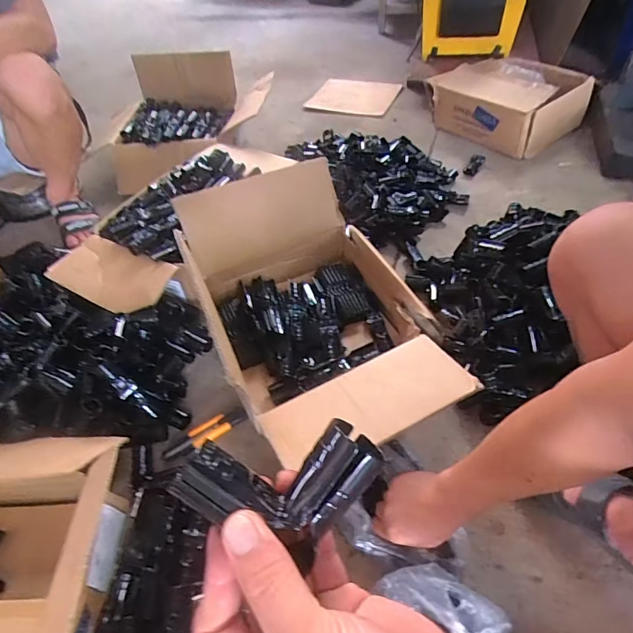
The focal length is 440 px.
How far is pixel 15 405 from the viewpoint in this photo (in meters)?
0.74

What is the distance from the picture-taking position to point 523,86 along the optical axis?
1259 mm

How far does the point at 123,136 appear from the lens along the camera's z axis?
4.444 ft

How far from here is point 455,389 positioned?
2.055 feet

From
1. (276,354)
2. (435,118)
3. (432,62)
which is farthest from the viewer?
(432,62)

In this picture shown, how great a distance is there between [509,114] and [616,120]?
12.55 inches

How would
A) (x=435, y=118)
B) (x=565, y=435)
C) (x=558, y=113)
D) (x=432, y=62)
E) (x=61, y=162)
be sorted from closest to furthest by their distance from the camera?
(x=565, y=435) → (x=61, y=162) → (x=558, y=113) → (x=435, y=118) → (x=432, y=62)

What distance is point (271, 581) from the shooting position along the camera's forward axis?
19.3 cm

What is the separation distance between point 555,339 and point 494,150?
0.74m

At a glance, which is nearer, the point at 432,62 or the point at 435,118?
the point at 435,118

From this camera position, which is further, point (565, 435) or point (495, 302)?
point (495, 302)

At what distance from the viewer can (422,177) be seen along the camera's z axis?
115.3 cm

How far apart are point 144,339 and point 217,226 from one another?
251mm

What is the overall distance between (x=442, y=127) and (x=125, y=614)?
4.742 ft

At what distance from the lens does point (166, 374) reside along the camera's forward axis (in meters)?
0.81

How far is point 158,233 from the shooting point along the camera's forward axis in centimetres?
90.4

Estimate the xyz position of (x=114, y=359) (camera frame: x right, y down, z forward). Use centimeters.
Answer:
(-36.3, 7.6, 78.4)

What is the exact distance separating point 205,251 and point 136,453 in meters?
0.38

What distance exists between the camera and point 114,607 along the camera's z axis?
22.89 inches

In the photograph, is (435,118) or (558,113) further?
(435,118)

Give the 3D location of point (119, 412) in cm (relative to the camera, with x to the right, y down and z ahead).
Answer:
(-33.5, 16.3, 74.3)

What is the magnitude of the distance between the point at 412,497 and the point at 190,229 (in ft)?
1.86

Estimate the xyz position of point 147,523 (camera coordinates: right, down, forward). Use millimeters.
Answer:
(-253, 309, 654)
